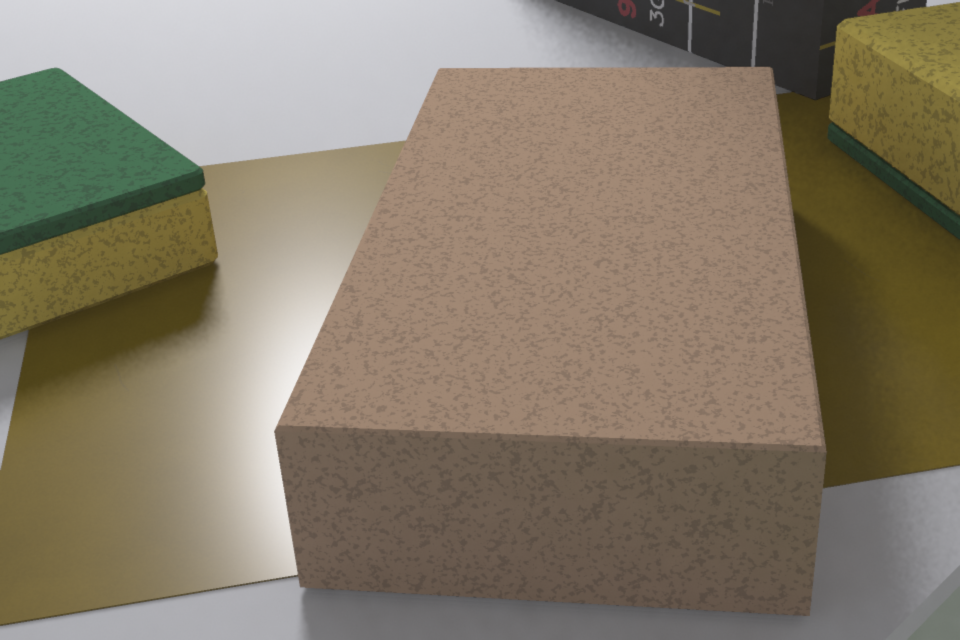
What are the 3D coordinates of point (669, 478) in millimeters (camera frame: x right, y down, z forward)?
(34, 28, 235)

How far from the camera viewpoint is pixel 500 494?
24.2 cm

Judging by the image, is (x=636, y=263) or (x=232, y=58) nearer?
(x=636, y=263)

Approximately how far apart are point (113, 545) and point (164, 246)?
0.372 ft

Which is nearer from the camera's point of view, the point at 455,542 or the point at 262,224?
the point at 455,542

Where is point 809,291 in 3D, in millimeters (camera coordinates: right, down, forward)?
(87, -8, 349)

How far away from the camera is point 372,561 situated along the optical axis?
255mm

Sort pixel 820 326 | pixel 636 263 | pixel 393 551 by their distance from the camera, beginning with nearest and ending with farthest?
1. pixel 393 551
2. pixel 636 263
3. pixel 820 326

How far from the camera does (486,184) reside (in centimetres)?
32.4

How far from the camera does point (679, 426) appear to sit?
0.769 feet

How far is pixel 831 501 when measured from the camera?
0.277m

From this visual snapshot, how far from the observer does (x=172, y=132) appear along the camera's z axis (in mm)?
468

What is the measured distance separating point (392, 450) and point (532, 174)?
0.110m

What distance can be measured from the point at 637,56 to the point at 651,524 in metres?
0.303

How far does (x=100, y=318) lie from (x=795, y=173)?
0.213m

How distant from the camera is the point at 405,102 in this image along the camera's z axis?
0.480 metres

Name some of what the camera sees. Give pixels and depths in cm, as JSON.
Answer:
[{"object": "box", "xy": [569, 354], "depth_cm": 25.6}]

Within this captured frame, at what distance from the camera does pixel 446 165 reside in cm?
33.5
